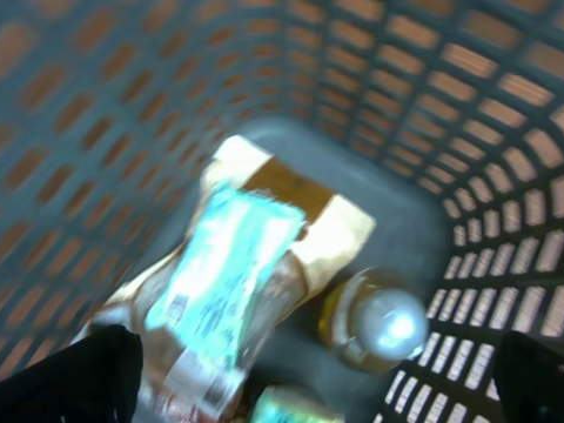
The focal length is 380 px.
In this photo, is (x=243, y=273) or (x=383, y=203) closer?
(x=243, y=273)

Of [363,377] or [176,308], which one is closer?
[176,308]

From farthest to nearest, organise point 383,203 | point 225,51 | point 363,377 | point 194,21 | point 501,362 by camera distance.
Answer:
point 383,203 > point 363,377 > point 225,51 > point 194,21 > point 501,362

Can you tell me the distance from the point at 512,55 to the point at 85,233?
0.27 metres

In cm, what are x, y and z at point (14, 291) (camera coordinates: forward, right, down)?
(23.1, -15.3, 4.6)

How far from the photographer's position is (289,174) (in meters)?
0.34

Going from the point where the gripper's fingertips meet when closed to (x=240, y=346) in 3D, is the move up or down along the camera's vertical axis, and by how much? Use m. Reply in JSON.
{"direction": "down", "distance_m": 0.062}

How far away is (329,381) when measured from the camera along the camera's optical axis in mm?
314

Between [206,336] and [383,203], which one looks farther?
[383,203]

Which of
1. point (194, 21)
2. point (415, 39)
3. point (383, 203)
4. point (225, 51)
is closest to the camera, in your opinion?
point (415, 39)

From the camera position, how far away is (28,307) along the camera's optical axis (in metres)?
0.25

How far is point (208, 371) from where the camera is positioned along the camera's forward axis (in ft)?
0.94

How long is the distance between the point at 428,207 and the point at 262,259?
164 mm

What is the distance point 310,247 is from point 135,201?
0.447 feet

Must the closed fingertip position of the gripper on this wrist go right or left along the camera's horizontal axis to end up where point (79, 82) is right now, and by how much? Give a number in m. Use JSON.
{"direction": "left", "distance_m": 0.108}

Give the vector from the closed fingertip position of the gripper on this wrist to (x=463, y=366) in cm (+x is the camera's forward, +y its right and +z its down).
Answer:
(12.4, 10.2, 5.9)

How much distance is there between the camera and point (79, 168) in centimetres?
22.7

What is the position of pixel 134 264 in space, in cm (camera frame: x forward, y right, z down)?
(32.5, -12.1, 4.4)

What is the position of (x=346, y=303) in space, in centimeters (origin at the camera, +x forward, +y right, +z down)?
(19.7, 3.4, 4.8)

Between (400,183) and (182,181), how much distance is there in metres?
0.19

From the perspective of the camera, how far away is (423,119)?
26.0cm

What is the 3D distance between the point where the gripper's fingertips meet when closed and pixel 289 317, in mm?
239

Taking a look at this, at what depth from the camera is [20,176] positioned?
19.7 centimetres

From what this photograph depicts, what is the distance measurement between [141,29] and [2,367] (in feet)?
0.74

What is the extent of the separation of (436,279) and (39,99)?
30.1 centimetres

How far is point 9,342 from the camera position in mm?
249

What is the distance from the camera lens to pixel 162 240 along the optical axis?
0.34 meters
